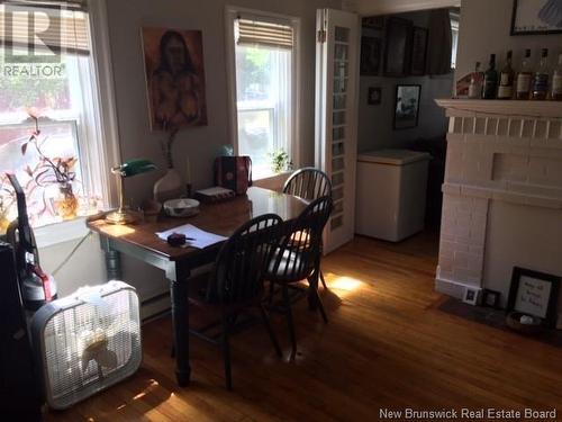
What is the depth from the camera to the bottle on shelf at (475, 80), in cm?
306.1
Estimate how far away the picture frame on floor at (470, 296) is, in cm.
331.4
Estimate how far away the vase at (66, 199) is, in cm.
257.4
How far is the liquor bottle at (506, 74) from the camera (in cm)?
291.0
